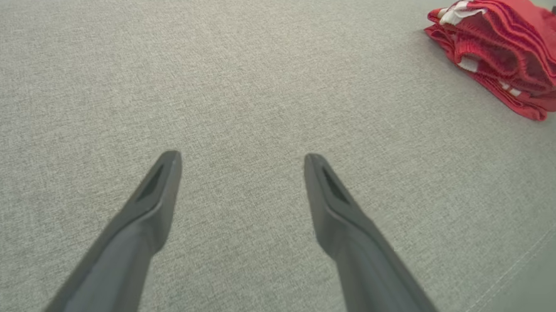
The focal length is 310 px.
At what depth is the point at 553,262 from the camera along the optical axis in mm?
258

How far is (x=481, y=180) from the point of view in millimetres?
268

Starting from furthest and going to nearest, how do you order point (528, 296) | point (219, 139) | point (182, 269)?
1. point (528, 296)
2. point (219, 139)
3. point (182, 269)

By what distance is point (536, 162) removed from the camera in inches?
12.11

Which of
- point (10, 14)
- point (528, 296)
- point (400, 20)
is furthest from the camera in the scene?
point (400, 20)

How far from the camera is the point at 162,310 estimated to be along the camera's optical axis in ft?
0.480

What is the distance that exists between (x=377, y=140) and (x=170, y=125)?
16.1cm

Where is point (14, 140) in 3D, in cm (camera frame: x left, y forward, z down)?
(16.6, 17.1, -0.9)

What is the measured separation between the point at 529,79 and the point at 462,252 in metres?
0.204

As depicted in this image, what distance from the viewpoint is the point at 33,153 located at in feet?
0.556

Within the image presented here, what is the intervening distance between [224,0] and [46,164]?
0.281 metres

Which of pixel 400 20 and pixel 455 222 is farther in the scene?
pixel 400 20

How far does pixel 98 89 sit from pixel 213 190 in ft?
0.401

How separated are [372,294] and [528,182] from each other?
297mm

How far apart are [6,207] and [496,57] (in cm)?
43.7

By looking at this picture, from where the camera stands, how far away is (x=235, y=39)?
297mm

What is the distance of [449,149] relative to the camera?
27.6cm

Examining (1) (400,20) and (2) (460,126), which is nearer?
(2) (460,126)

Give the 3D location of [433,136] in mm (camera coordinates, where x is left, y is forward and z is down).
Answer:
(-131, 279, -17)

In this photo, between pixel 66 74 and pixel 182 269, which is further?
pixel 66 74

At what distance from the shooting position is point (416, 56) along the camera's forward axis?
1.175 feet

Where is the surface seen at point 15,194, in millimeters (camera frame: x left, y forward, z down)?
(147, 152, 22)

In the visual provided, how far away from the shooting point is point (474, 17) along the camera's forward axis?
1.081 ft
